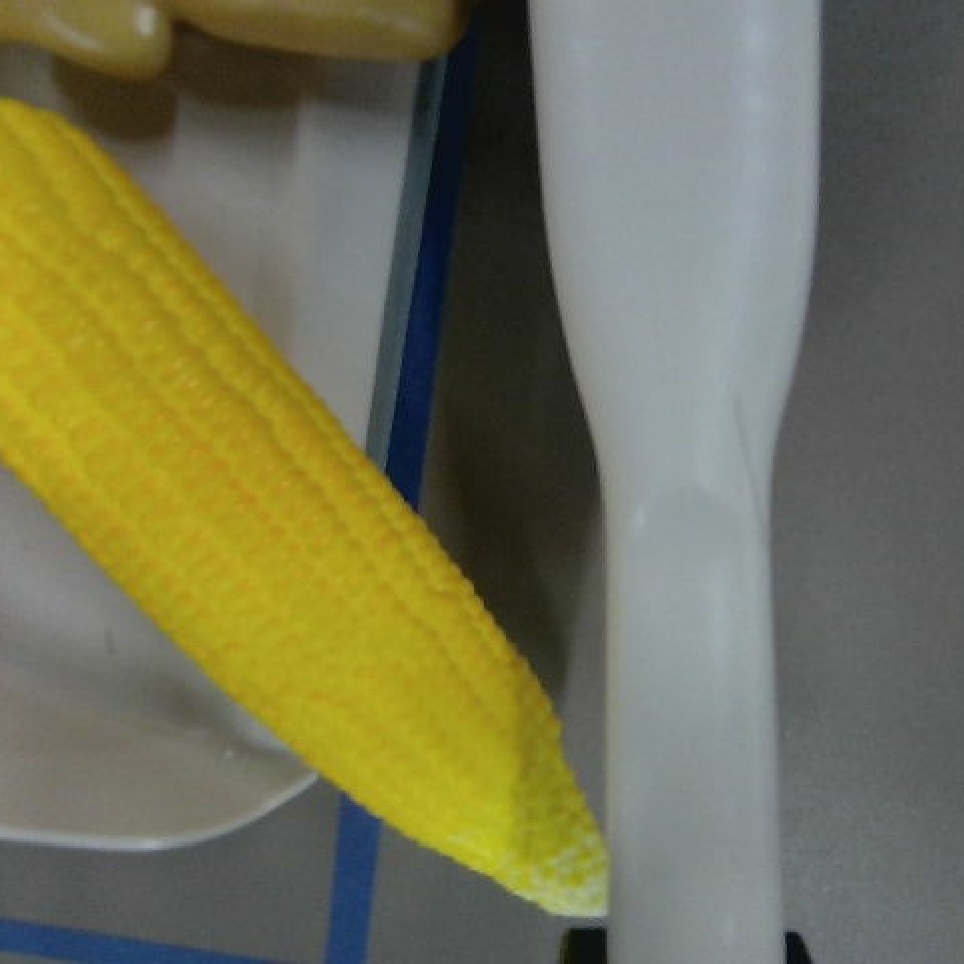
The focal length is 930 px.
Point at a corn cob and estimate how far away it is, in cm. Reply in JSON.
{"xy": [244, 523], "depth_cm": 15.5}
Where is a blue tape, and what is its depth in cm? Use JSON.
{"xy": [352, 886], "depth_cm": 23.2}
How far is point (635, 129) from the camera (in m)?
0.12
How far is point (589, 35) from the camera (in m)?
0.12
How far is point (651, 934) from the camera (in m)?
0.12
